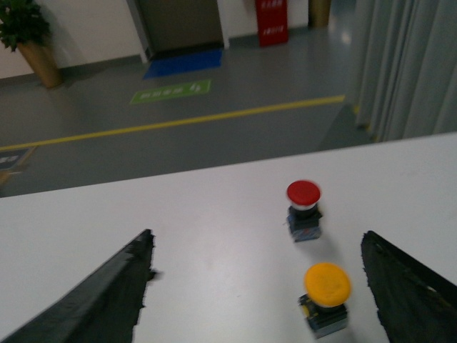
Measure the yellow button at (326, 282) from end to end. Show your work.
True size ~ 3.6 cm
Edges: (320, 263), (334, 306)
Size in the image = sqrt((334 - 320)**2 + (306 - 263)**2) = 45 px
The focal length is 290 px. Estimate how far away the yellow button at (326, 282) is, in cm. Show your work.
Depth = focal length * true size / size in the image = 290 * 3.6 / 45 = 23.2 cm
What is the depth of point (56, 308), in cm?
6.3
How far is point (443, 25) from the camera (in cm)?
89.5
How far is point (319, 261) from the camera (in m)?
0.330
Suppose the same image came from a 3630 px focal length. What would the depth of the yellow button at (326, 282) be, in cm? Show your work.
Depth = focal length * true size / size in the image = 3630 * 3.6 / 45 = 290.4 cm
